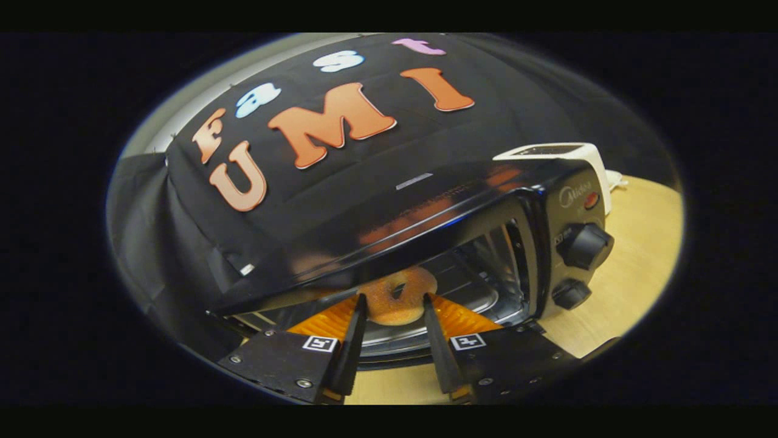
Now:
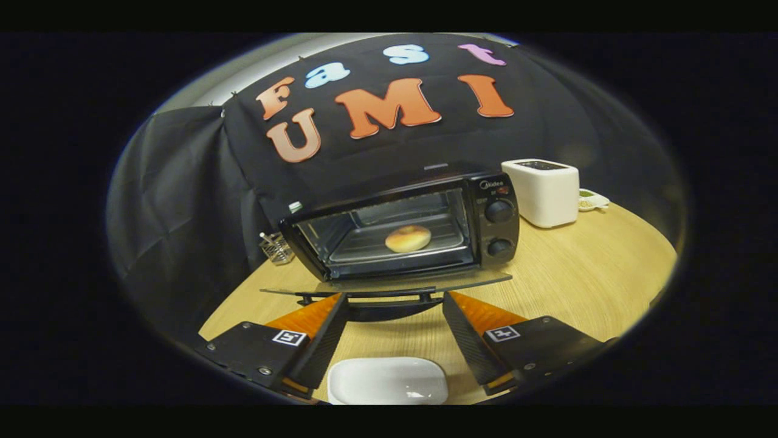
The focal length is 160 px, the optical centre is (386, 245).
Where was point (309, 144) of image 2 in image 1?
[254, 185]
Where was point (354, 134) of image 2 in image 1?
[299, 163]
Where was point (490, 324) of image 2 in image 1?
on the gripper
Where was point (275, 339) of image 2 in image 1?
on the gripper
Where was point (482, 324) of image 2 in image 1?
on the gripper
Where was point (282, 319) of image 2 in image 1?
on the gripper
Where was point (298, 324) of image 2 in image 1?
on the gripper
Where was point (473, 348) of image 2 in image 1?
on the gripper
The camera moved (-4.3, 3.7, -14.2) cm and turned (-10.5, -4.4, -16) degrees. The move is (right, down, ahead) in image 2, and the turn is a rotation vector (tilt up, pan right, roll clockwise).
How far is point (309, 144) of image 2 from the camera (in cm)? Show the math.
In image 1: (254, 185)
Lens distortion: too large to triangulate
Depth: about 55.0 cm
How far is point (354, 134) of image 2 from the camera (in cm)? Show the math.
In image 1: (299, 163)
Lens distortion: too large to triangulate
Depth: about 52.3 cm
